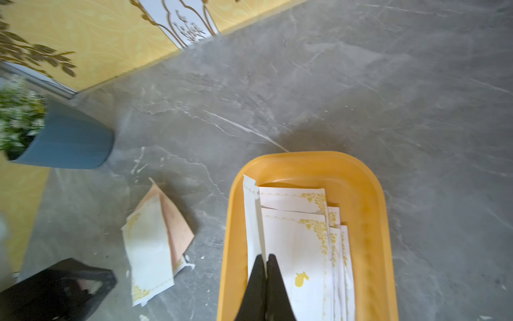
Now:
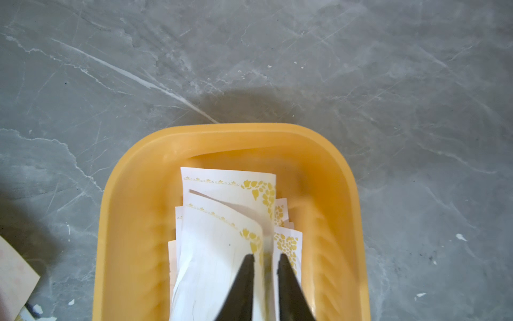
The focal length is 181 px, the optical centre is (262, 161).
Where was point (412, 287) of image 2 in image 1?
[473, 307]
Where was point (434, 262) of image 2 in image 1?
[502, 286]
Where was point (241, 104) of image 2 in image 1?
[305, 138]
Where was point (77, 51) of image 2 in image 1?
[213, 116]
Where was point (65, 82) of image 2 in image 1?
[207, 132]
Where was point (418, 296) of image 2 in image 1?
[482, 318]
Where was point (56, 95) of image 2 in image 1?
[202, 140]
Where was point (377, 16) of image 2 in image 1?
[422, 60]
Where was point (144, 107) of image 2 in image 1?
[245, 144]
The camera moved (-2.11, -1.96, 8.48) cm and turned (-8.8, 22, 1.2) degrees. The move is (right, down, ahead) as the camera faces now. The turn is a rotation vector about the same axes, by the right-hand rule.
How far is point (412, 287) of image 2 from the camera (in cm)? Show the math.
Match in image 1: (473, 307)
Lens distortion: small, but non-square pixels can throw off triangulation
Estimated depth ≈ 17.6 cm
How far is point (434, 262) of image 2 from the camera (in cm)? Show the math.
Match in image 1: (502, 286)
Lens distortion: small, but non-square pixels can throw off triangulation
Estimated depth ≈ 18.0 cm
